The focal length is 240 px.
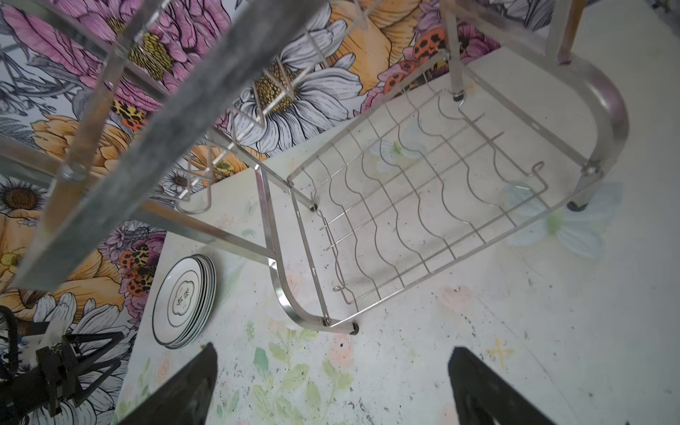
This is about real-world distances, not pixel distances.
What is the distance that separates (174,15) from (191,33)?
0.026m

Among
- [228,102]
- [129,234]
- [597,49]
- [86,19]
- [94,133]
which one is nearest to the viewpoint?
[228,102]

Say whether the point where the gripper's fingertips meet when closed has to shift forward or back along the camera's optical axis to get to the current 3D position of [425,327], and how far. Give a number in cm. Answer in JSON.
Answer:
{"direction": "forward", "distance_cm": 21.4}

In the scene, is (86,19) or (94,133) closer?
(94,133)

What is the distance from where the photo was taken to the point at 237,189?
654mm

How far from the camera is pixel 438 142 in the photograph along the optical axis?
38.7 cm

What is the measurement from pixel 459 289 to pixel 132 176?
0.333 metres

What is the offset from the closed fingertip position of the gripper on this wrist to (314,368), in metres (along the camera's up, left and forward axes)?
(-0.154, 0.027, 0.271)

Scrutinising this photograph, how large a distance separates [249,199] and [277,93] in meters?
0.251

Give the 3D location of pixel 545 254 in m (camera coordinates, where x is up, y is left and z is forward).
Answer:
(-0.031, -0.243, 0.272)

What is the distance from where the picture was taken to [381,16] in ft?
1.198

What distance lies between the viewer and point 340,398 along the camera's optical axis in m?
0.331

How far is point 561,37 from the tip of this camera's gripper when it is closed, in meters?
0.264

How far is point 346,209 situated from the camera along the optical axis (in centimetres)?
43.5

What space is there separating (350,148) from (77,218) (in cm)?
44.4

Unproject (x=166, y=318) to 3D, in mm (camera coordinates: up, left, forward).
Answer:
(-201, 386, 549)

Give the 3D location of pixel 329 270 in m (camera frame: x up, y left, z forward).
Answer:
(-0.074, 0.007, 0.412)

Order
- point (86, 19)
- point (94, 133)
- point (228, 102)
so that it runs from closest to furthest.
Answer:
point (228, 102) < point (94, 133) < point (86, 19)

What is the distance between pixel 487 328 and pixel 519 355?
1.37 inches

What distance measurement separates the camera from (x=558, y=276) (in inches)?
10.20

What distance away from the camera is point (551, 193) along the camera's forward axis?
0.288 m

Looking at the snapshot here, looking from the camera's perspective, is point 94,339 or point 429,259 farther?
point 94,339

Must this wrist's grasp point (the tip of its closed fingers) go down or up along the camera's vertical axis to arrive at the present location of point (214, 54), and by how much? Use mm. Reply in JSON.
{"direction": "up", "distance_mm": 93}

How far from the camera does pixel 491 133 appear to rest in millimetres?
349

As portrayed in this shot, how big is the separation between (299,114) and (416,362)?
47.9 cm

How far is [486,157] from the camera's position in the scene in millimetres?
341

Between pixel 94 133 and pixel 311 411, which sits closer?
pixel 94 133
